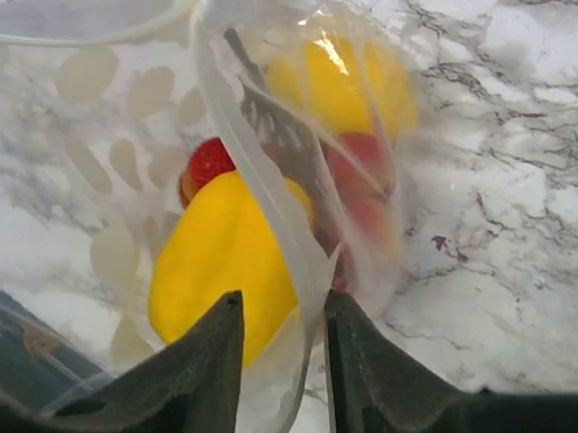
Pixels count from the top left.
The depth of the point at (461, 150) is 329 millimeters.
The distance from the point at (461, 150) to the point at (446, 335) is 115 millimeters.
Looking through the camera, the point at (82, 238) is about 439 millimeters away.
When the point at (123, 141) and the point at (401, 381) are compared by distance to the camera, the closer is the point at (401, 381).
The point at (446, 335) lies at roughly 325 millimeters from the camera.
